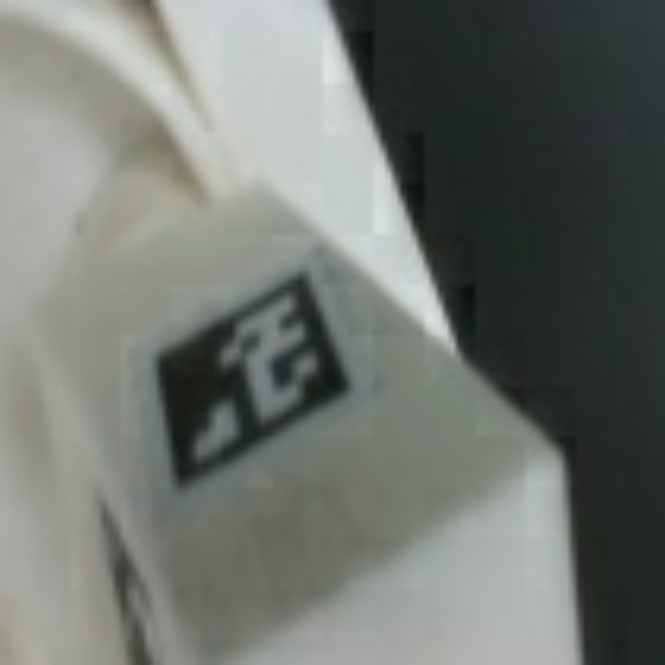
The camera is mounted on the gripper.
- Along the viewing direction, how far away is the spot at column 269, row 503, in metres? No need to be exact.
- About 0.10 metres
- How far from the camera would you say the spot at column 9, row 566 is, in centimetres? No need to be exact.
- About 18 centimetres
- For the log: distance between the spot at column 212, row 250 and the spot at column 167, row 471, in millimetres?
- About 31 millimetres
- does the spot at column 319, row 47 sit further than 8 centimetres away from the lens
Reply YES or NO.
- YES
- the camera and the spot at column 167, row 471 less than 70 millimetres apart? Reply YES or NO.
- NO
